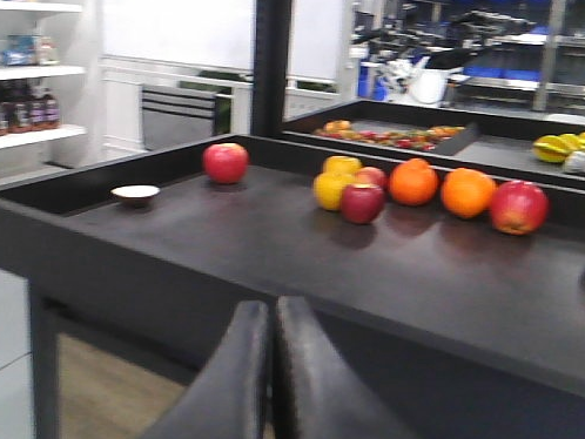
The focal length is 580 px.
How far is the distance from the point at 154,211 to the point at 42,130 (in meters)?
2.022

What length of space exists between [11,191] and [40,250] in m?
0.165

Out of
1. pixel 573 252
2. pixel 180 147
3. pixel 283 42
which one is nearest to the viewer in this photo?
pixel 573 252

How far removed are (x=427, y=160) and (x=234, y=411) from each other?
1307 mm

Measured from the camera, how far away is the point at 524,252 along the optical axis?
99.0 centimetres

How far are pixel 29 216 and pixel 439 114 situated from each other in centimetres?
151.4

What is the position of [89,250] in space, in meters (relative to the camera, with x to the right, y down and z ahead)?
(-0.263, 0.040, 0.754)

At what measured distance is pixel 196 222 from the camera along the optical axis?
1.025 m

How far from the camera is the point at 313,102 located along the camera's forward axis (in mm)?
2117

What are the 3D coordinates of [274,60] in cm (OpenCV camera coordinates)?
(-4.4, -38.8, 140.1)

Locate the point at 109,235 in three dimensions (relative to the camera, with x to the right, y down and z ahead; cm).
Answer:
(-23.7, 2.1, 75.1)

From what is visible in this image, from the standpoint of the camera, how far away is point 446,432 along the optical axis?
57.5cm

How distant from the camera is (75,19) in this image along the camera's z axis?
292.1 centimetres

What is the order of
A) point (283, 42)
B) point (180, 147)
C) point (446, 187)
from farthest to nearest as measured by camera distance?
point (283, 42), point (180, 147), point (446, 187)

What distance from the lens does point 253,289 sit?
649mm

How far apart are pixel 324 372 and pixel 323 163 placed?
1270mm

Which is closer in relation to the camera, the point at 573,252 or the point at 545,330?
the point at 545,330

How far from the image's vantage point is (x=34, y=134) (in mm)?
2745

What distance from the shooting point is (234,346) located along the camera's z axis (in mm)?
96

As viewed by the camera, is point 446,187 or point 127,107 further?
point 127,107

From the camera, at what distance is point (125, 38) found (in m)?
2.470

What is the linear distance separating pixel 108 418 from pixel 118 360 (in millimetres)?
109

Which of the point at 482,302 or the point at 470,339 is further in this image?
the point at 482,302
